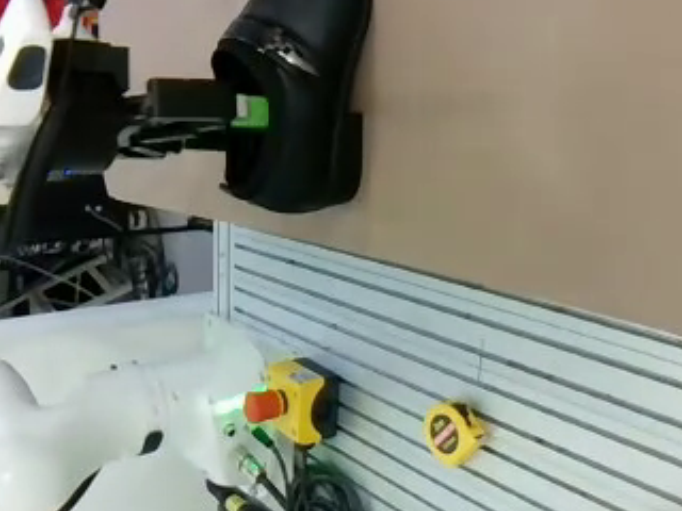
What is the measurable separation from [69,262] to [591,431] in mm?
3377

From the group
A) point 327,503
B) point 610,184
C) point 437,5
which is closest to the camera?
point 610,184

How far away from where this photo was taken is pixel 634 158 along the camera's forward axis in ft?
1.338

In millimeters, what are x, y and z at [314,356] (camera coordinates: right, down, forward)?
(-32, 122, 932)

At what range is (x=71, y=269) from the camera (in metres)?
3.605

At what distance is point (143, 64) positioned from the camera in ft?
3.006

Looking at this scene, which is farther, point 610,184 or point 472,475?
point 472,475

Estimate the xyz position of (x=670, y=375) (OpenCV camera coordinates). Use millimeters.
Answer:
(249, 87, 545)

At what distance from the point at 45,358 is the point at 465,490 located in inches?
62.30

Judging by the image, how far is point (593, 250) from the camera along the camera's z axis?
0.436m

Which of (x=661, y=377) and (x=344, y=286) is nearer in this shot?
(x=661, y=377)

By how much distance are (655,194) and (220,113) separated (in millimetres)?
304

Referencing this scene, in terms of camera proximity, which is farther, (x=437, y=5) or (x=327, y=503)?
(x=327, y=503)

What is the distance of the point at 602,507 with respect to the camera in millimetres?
603

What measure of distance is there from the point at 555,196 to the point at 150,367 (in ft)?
2.098

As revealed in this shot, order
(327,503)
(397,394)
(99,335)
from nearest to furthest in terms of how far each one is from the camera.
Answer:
(397,394) < (327,503) < (99,335)

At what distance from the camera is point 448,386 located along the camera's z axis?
748mm

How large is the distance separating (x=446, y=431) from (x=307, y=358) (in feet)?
0.864

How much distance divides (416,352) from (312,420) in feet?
0.548

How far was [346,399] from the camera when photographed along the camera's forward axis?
885 millimetres

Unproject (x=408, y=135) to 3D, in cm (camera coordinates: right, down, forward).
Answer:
(4.8, -8.7, 55.5)

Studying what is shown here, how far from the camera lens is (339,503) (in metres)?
0.882

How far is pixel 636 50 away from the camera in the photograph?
398 millimetres
